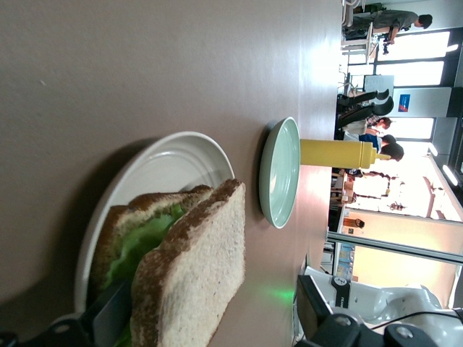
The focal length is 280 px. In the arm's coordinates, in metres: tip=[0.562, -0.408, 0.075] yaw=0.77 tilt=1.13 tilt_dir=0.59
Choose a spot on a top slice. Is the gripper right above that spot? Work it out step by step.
Top slice: at (195, 268)
Going straight down, the gripper lands at: (194, 276)
Gap right in the picture: about 0.003 m
Gap up in the picture: about 0.004 m
Picture right, in the arm's axes = (cos(yaw), sin(yaw)) = (cos(0.77), sin(0.77)) = (0.718, 0.696)
Picture up, in the arm's axes = (-sin(yaw), cos(yaw)) = (-0.696, 0.718)
Move = gap right * picture right + gap up * picture up = 0.003 * (0.718, 0.696) + 0.004 * (-0.696, 0.718) = (-0.001, 0.005) m
Target = tip + move = (0.562, -0.408) + (-0.001, 0.005) = (0.561, -0.403) m
Length of the move = sqrt((-0.001)^2 + 0.005^2) = 0.005 m
Lined up (within 0.02 m)? 0.005 < 0.02, so yes
